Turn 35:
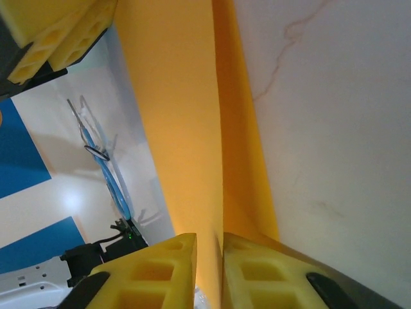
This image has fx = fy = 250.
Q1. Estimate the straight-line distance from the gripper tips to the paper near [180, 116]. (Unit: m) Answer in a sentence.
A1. I'd put it at 0.053 metres.

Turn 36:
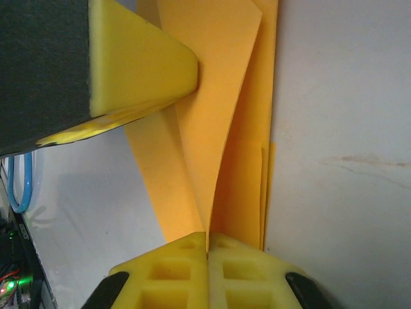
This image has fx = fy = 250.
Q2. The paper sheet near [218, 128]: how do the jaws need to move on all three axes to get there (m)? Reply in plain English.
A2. Looks like 0.004 metres to the right, 0.040 metres up and 0.017 metres forward.

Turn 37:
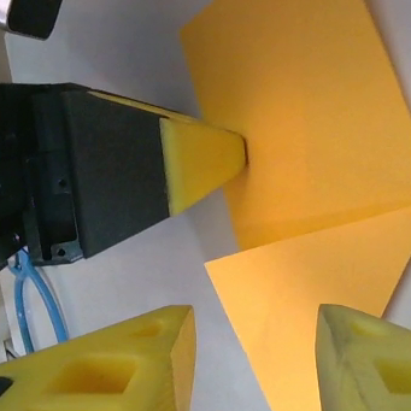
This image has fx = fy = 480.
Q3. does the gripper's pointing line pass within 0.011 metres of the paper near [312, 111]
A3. nope

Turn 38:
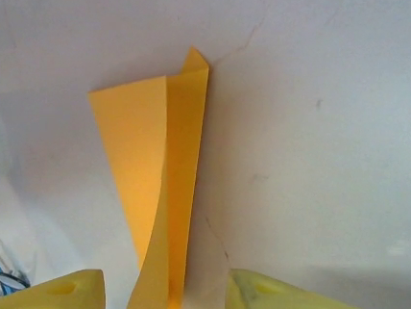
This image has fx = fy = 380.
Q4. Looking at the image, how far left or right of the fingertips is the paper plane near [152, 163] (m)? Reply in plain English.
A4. Roughly 0.006 metres to the left for the paper plane near [152, 163].

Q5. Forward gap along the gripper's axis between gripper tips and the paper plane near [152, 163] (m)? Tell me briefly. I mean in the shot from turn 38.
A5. 0.085 metres along the approach axis.

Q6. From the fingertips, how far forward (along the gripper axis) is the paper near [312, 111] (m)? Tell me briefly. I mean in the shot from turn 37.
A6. 0.084 metres forward.

